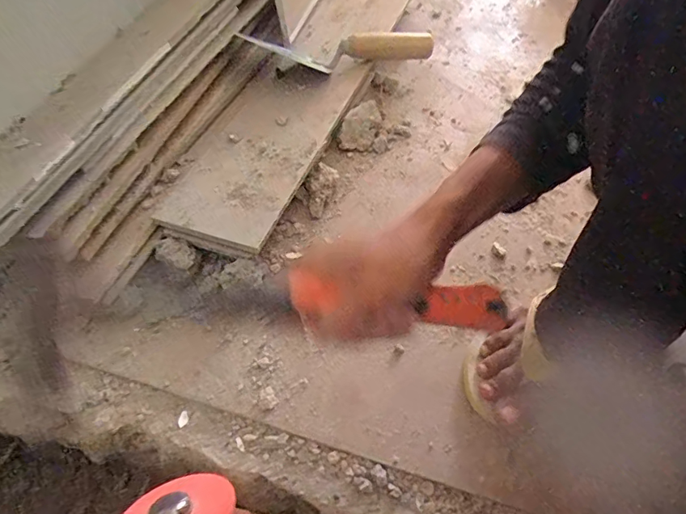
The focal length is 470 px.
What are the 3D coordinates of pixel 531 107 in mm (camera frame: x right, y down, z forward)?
(140, -111, 349)

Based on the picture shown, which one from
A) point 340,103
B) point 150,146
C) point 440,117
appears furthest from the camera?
point 440,117

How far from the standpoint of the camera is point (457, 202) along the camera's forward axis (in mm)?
323

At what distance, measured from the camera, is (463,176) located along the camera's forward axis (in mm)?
333

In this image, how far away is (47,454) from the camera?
1.622 feet

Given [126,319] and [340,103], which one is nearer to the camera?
[126,319]

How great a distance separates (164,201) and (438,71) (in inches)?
18.66

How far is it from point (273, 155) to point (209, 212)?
0.350ft

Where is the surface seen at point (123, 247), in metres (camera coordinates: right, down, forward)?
(-0.221, -0.009, 0.472)

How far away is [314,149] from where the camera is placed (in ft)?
1.813

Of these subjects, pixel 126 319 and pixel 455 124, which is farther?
pixel 455 124

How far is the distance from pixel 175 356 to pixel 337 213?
9.41 inches

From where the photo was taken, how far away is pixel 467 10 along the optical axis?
86.1 cm

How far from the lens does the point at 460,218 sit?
326 mm

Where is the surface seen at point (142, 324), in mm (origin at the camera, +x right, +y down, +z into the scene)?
(-194, 65, 455)

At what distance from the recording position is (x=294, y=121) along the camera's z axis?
1.919 feet

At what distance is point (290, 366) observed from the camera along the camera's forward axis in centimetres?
44.2

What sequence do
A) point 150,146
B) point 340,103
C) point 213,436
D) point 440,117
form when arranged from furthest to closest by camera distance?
point 440,117 > point 340,103 > point 150,146 > point 213,436

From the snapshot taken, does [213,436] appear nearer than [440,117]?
Yes

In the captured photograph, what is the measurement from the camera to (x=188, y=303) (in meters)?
0.472

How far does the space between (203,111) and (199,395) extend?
33.7 centimetres

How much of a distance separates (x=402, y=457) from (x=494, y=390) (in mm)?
99

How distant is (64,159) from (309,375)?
295 mm
